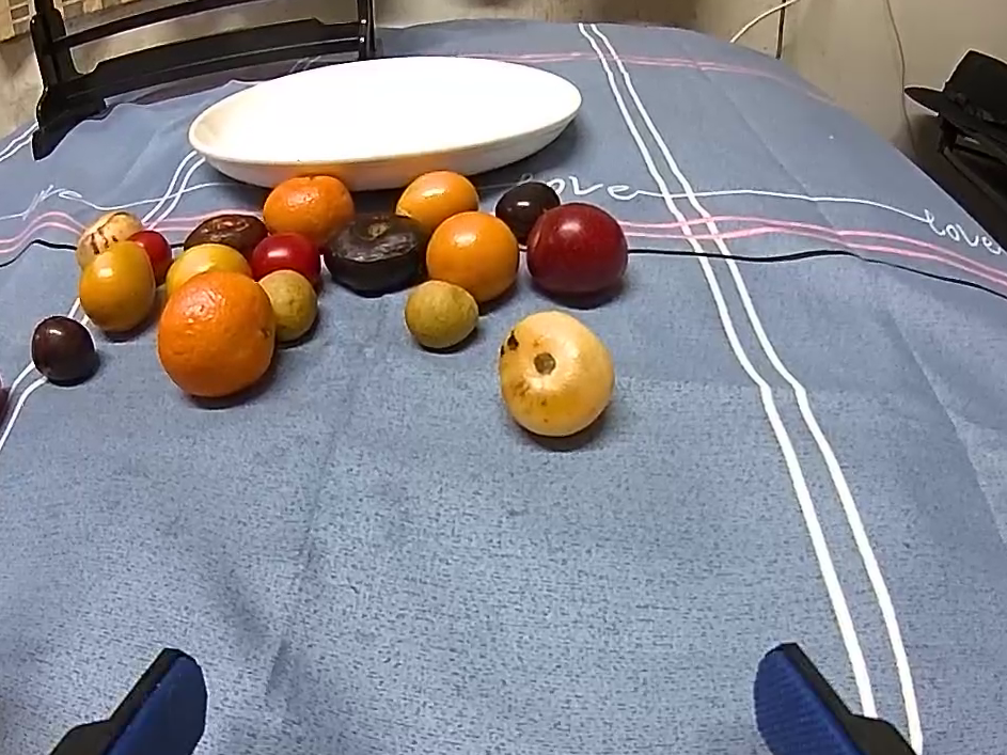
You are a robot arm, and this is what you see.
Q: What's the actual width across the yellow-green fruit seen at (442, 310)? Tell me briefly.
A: The yellow-green fruit seen at (442, 310) is approximately 2.7 centimetres in width.
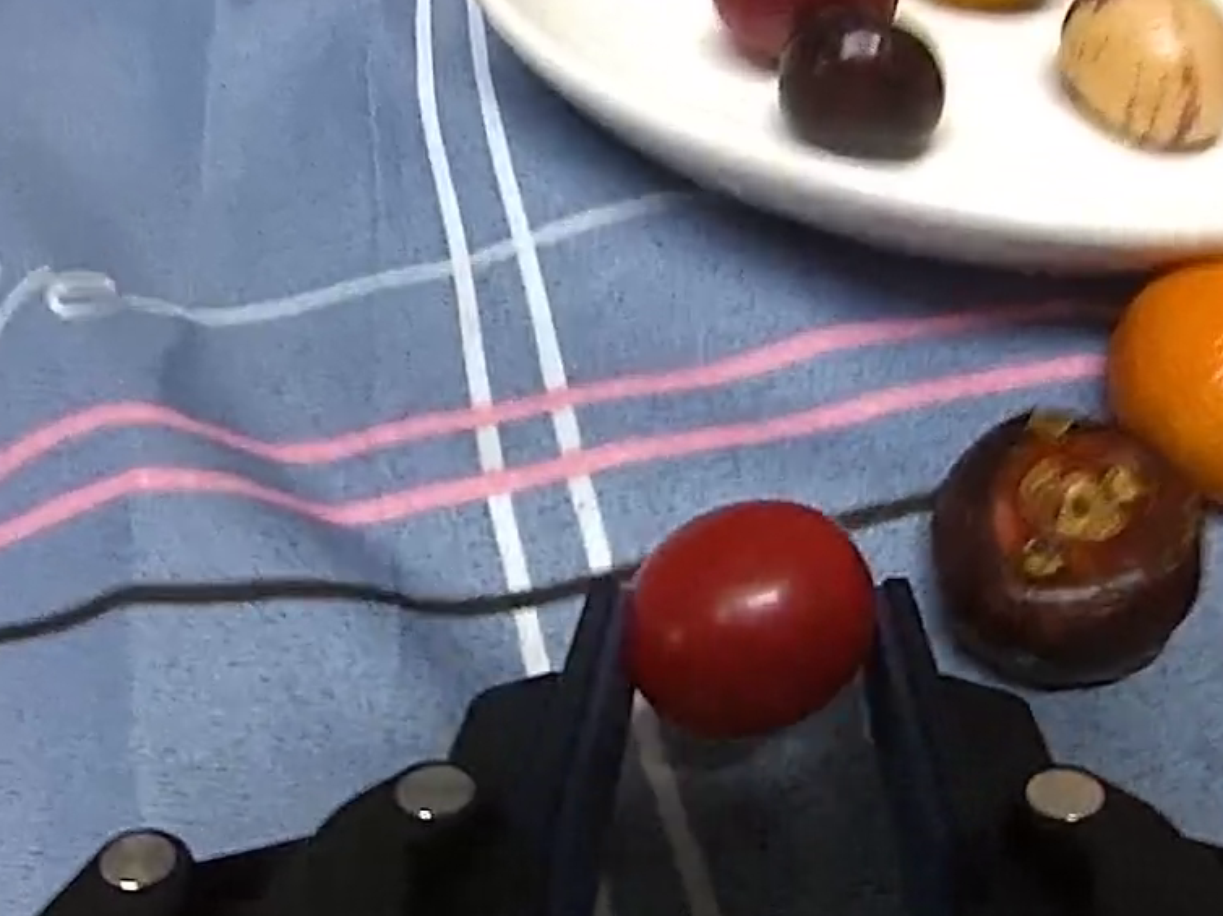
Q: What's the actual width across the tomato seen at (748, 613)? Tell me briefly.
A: The tomato seen at (748, 613) is approximately 2.8 centimetres in width.
